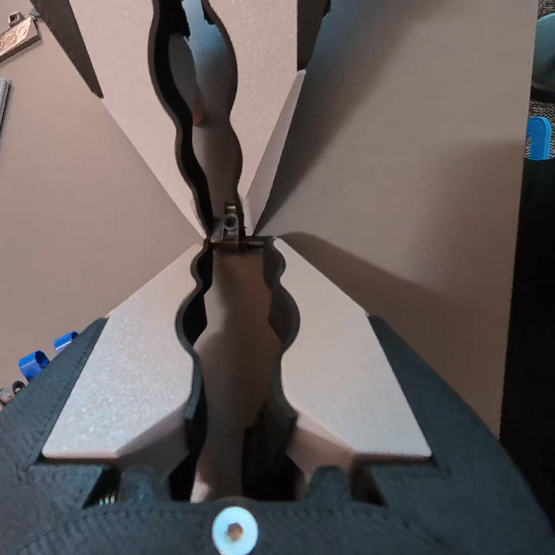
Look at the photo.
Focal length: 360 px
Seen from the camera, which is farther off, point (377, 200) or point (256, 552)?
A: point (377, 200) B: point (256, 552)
A

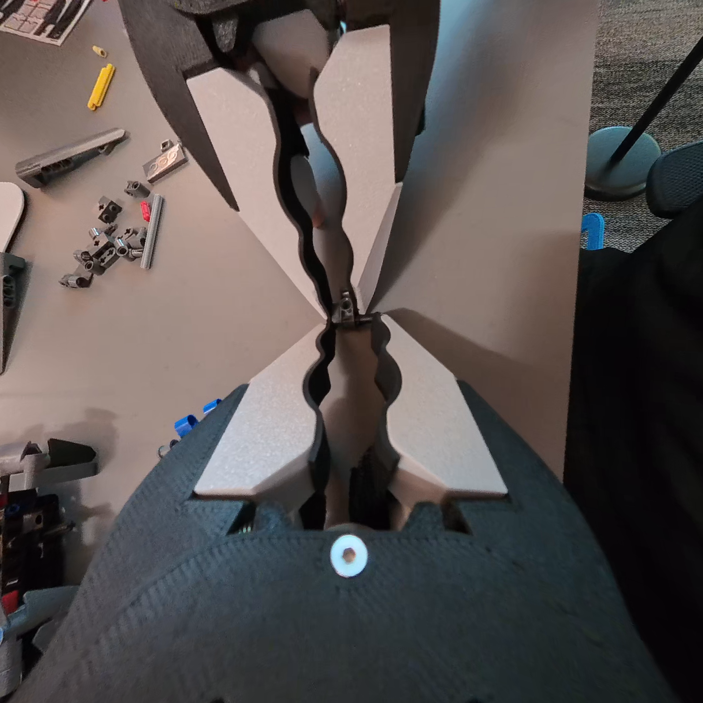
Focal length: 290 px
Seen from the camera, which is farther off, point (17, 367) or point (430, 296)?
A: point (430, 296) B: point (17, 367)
B

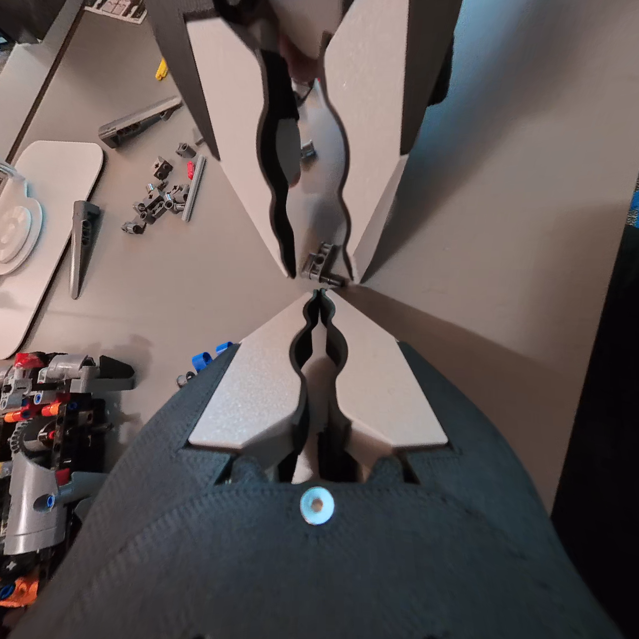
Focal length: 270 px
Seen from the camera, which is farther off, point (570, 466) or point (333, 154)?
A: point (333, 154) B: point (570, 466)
A

